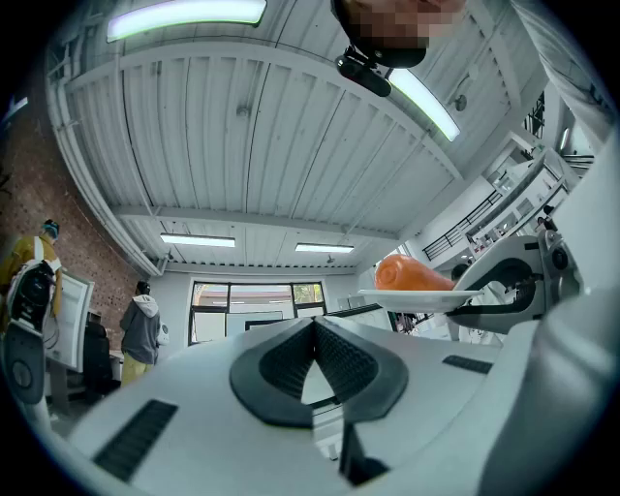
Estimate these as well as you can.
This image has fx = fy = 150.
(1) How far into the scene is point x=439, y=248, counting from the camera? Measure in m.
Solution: 6.3 m
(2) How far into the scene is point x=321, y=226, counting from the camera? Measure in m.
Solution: 2.5 m
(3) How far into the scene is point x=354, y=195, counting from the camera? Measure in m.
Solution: 2.2 m
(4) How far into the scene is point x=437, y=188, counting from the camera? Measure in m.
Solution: 2.2 m
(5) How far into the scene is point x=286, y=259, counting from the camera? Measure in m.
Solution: 3.5 m
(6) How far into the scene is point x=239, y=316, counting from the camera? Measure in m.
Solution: 2.9 m
